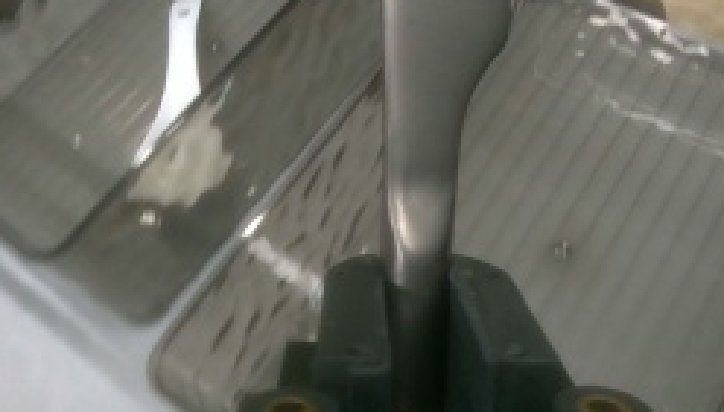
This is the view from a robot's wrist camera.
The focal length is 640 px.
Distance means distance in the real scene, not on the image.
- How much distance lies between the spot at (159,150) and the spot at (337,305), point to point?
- about 5.8 in
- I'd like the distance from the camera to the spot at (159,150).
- about 8.2 in
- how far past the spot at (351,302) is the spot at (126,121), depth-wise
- about 9.1 in
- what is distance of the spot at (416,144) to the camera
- about 3.3 in
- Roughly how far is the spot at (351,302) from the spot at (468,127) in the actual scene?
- about 8.7 in
